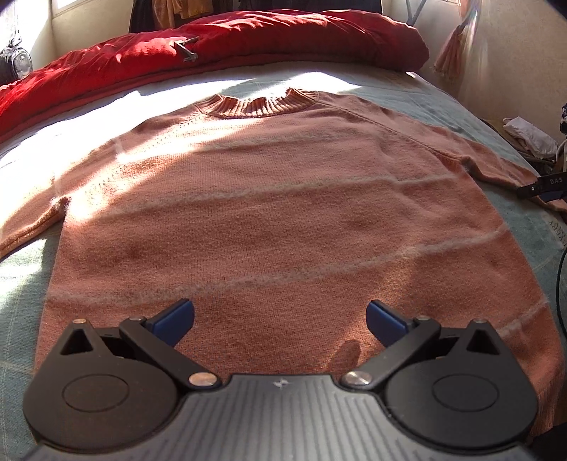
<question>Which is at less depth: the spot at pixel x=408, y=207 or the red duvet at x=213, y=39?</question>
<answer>The spot at pixel x=408, y=207.</answer>
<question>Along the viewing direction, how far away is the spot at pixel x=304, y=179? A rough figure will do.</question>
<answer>24 cm.</answer>
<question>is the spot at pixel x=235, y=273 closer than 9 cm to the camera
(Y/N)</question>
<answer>N.</answer>
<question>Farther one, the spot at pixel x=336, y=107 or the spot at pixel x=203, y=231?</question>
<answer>The spot at pixel x=336, y=107.</answer>
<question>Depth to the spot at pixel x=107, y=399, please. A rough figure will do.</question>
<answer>4 cm.</answer>
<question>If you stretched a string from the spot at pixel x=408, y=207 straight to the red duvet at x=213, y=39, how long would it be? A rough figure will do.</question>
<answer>64 cm.</answer>
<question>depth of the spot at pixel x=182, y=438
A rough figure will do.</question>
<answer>4 cm.</answer>
